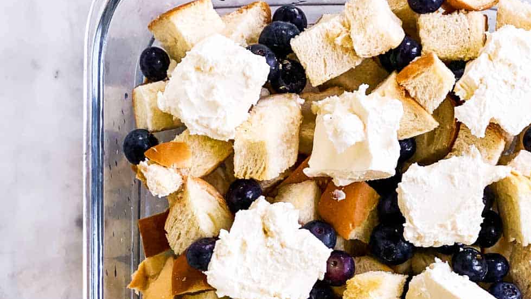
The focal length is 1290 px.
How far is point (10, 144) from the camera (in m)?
0.589
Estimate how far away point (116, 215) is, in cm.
57.1
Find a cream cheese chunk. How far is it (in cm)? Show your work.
Location: (267, 258)
Edges: (208, 265), (330, 249)
Apparent size = √((330 - 208)² + (265 - 249)²) = 123 px
Physical size ≈ 5.0 cm
Depth = focal length × physical size / apparent size = 1290 × 5.0 / 123 = 52.4 cm
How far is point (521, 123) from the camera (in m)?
0.540
